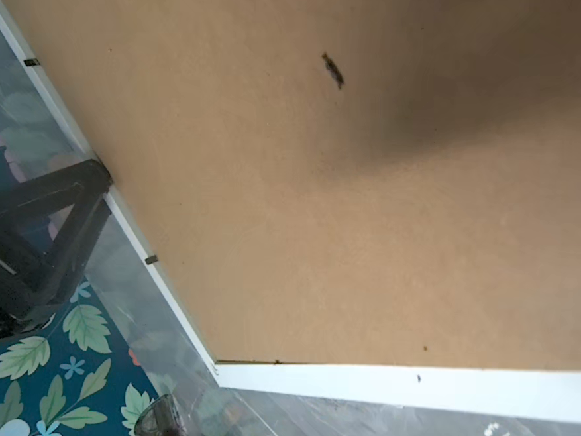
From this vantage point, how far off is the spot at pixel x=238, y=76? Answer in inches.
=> The spot at pixel x=238, y=76 sits about 6.1 in away.
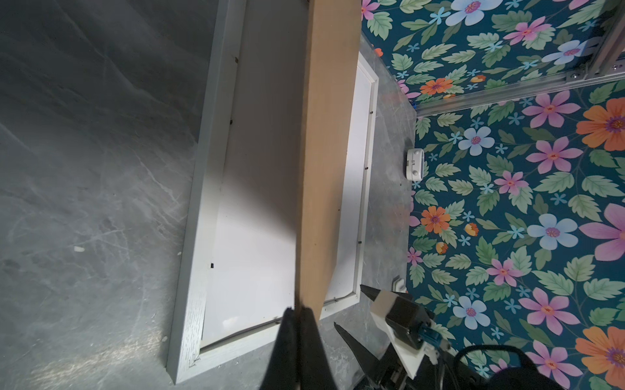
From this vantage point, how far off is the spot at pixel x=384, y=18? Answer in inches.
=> The spot at pixel x=384, y=18 sits about 18.2 in away.
